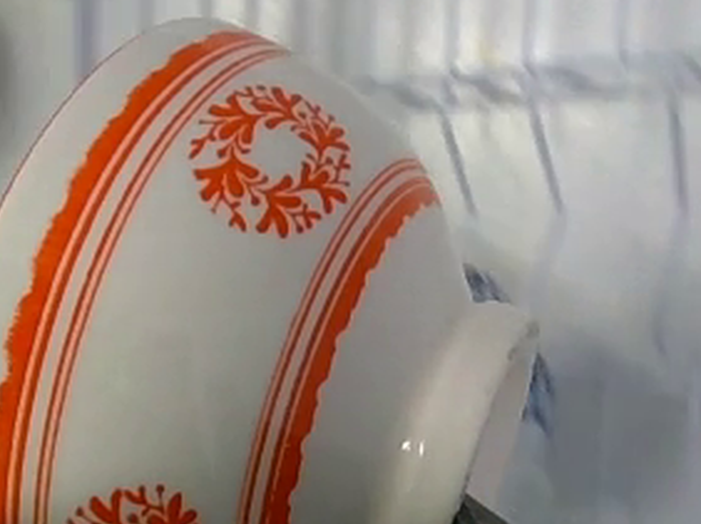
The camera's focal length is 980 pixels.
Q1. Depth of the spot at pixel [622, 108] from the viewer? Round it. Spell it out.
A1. Thirty-seven centimetres.

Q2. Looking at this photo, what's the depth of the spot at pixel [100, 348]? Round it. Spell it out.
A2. Eleven centimetres.

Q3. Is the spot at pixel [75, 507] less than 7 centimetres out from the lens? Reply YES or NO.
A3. NO.

